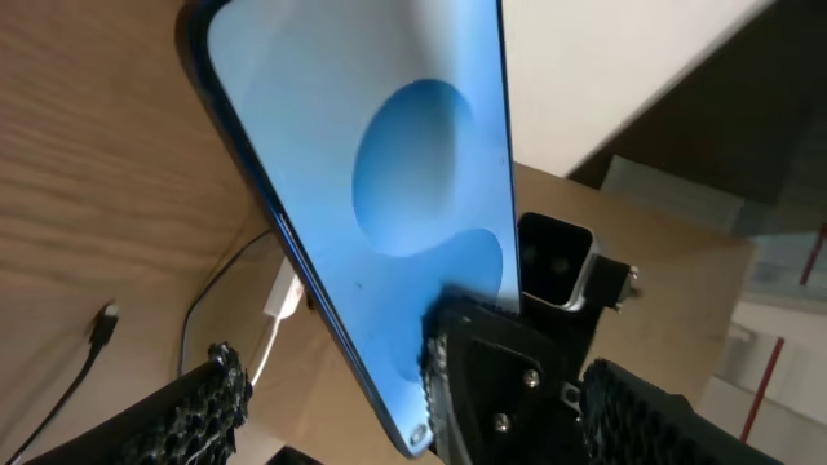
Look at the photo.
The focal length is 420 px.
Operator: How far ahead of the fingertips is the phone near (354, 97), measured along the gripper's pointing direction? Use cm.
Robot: Estimated 2.7 cm.
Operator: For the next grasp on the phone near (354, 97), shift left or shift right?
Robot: left
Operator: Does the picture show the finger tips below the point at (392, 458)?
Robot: No.
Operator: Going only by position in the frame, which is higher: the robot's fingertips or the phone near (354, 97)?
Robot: In the frame, the phone near (354, 97) appears higher than the robot's fingertips.
